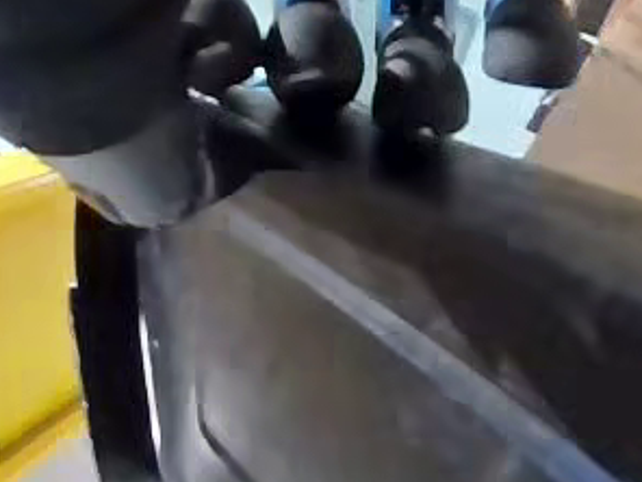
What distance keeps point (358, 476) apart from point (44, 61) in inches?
3.38

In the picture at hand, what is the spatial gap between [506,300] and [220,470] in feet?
0.329

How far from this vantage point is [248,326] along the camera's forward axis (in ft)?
0.469

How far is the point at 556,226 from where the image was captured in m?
0.094

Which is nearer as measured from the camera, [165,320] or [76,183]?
[76,183]

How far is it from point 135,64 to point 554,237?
0.059 meters

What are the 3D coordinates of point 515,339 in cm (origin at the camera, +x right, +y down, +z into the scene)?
(2.5, 1.3, 8.8)

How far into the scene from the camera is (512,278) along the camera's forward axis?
9.0 cm

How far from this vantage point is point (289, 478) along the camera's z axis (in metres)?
0.142

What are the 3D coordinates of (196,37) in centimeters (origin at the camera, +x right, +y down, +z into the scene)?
(-2.4, -4.0, 13.3)

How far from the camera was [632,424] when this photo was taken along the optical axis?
7.9cm

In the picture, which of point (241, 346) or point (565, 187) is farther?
point (241, 346)

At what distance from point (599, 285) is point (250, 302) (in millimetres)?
78

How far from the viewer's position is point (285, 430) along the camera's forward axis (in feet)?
0.450

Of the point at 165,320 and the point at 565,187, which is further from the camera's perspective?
the point at 165,320

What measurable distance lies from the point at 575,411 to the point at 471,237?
26 mm

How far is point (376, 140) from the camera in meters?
0.124

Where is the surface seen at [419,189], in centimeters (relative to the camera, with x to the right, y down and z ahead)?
(1.5, -0.8, 10.3)

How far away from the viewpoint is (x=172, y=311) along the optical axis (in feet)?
0.541

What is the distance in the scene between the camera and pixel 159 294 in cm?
16.8
